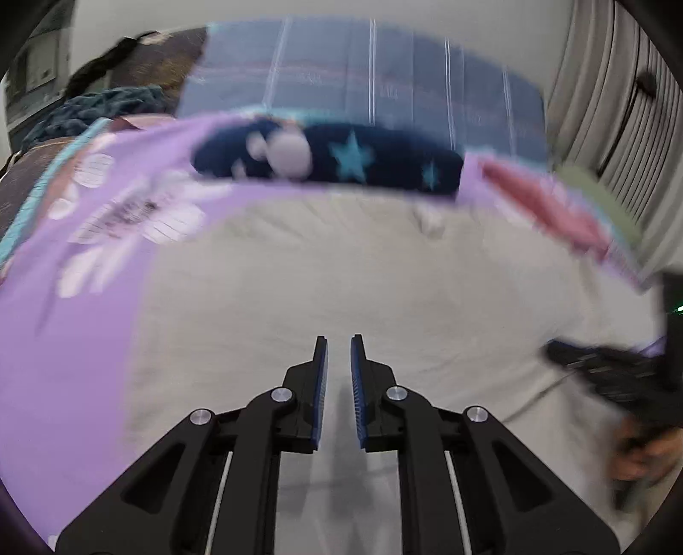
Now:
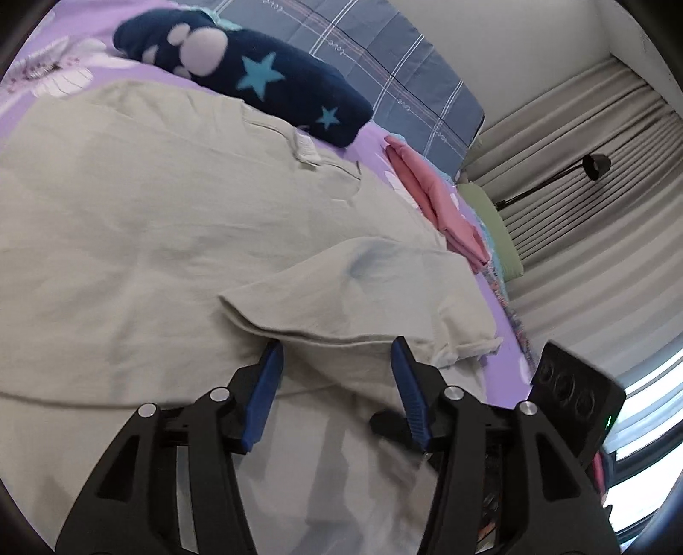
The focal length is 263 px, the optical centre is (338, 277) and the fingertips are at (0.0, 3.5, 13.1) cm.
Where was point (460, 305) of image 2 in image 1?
[597, 306]
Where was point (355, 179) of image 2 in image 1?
[476, 227]
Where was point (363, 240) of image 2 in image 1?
[504, 280]
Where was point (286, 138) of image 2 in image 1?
[407, 217]
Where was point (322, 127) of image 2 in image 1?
[429, 188]
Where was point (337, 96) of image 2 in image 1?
[427, 152]
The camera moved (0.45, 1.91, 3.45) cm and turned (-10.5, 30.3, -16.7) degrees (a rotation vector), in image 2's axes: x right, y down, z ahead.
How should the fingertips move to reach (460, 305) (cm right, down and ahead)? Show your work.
In image 1: (597, 306)
Lens distortion: too large to triangulate
Estimated depth ≈ 28.5 cm
Right of the camera ≈ 14.3 cm
Down from the camera ≈ 3.3 cm
From the fingertips = (right, down, depth) - fingertips = (14.3, 3.3, 28.5) - (0.0, 3.5, 13.1) = (14.3, -0.2, 15.4) cm
If I closed now, would that point be between the fingertips? no
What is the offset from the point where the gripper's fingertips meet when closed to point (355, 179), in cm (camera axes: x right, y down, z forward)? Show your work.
In image 1: (476, 227)
Lens distortion: too large to triangulate
Estimated depth ≈ 26.3 cm
Right of the camera ≈ 1.7 cm
Down from the camera ≈ -10.3 cm
From the fingertips = (right, down, depth) - fingertips = (1.7, -10.3, 26.3) - (0.0, 3.5, 13.1) = (1.7, -13.8, 13.2) cm
If I closed now, would that point be between the fingertips? no
